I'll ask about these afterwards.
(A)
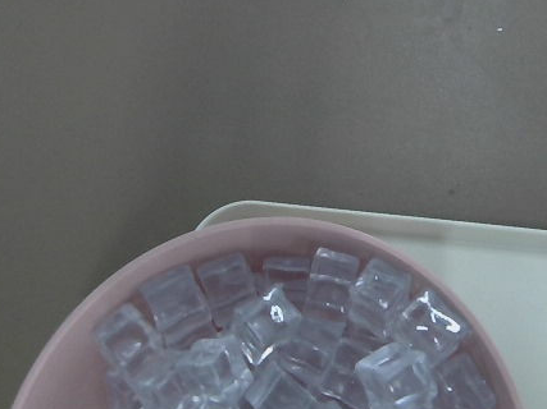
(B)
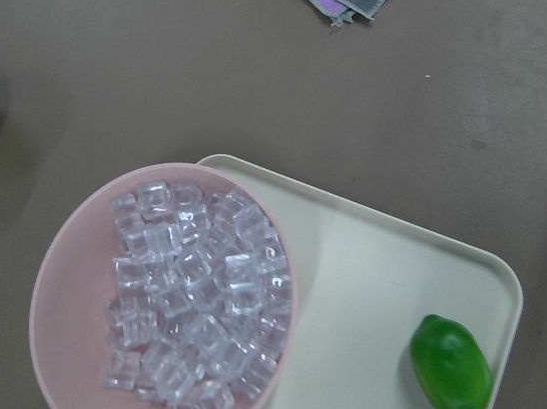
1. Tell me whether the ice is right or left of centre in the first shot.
right
